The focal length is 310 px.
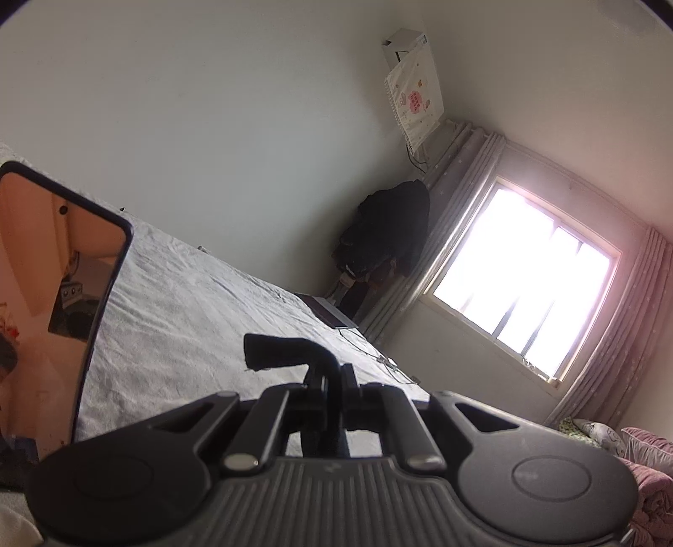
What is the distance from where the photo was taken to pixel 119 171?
1024 mm

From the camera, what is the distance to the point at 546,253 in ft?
7.349

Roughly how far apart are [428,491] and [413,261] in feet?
7.867

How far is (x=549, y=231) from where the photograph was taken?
2.249 m

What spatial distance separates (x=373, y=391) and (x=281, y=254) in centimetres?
201.3

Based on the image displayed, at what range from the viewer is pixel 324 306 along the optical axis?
1560 mm

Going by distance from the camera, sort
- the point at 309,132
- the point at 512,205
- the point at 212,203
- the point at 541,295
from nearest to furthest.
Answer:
the point at 212,203 < the point at 309,132 < the point at 541,295 < the point at 512,205

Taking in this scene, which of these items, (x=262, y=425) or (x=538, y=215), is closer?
(x=262, y=425)

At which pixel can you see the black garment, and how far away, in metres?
(277,351), 0.129 metres

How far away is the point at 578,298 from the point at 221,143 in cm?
280.5

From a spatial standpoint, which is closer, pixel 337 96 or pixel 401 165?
pixel 337 96

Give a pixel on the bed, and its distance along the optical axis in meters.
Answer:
(189,303), 0.497 meters

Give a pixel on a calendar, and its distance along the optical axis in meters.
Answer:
[414, 103], 1.862 meters

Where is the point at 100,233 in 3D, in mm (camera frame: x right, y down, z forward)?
(-99, -27, 106)

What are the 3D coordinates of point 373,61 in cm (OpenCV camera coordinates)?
(26.5, -147.7, 155.8)

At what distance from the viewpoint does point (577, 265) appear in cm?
208.4

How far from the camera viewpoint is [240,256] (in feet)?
5.957

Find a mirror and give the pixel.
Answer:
(55,294)

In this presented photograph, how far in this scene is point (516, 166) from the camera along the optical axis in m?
2.338

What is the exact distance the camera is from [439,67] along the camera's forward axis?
1904mm

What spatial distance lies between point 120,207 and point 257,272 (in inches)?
39.43

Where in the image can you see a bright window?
[525, 286]
